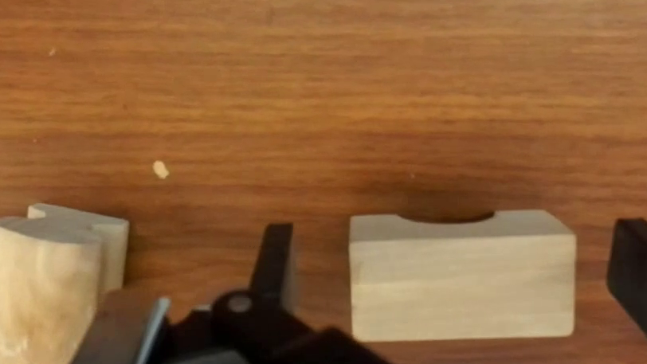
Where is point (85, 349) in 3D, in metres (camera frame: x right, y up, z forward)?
(-0.040, -0.028, 0.101)

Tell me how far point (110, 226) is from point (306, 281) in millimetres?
65

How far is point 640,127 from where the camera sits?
0.176 meters

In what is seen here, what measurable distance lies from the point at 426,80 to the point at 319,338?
0.347ft

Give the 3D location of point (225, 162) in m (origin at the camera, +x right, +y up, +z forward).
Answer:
(-0.031, 0.006, 0.190)

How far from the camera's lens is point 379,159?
0.185 meters

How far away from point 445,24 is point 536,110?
0.127 feet

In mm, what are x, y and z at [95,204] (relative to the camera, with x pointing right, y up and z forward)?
(-75, -7, 197)

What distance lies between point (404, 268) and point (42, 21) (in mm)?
134

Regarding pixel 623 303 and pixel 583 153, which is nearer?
pixel 623 303

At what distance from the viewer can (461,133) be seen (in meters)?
0.181

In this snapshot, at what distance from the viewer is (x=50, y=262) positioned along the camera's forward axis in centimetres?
16.8

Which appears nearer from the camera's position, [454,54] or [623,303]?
[623,303]

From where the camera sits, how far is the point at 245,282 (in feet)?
0.650

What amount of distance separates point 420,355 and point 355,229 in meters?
0.060

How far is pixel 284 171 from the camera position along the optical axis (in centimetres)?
18.9

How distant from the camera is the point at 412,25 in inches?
6.92

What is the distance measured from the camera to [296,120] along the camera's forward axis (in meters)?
0.185

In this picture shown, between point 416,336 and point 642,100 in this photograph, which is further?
point 642,100

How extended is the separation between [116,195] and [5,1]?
2.68 inches

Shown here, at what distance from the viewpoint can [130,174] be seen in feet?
0.636
